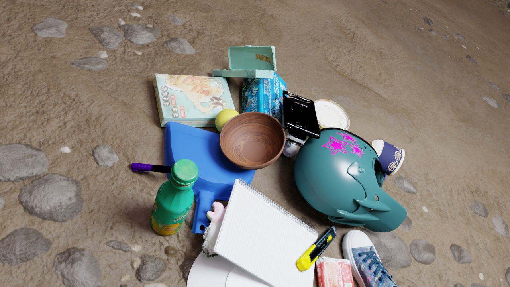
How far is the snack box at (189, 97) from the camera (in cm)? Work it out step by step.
Edge pixels: (155, 100), (232, 100)
Physical size ~ 19.8 cm
Apparent size = 232 - 155 = 77 px
Focal length ~ 370 px
Distance from the camera = focal length * physical size / apparent size = 370 * 19.8 / 77 = 95.1 cm
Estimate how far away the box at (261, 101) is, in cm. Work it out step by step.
Edge pixels: (275, 72), (275, 118)
Physical size ~ 12.6 cm
Apparent size = 118 - 72 = 46 px
Distance from the camera = focal length * physical size / apparent size = 370 * 12.6 / 46 = 101.3 cm
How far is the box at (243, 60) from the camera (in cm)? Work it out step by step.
Edge pixels: (211, 70), (276, 71)
Physical size ~ 17.2 cm
Apparent size = sqrt((276 - 211)**2 + (71 - 70)**2) = 65 px
Distance from the camera = focal length * physical size / apparent size = 370 * 17.2 / 65 = 97.9 cm
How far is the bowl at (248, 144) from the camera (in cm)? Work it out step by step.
Edge pixels: (219, 140), (285, 140)
Physical size ~ 15.2 cm
Apparent size = 285 - 219 = 66 px
Distance from the camera = focal length * physical size / apparent size = 370 * 15.2 / 66 = 85.2 cm
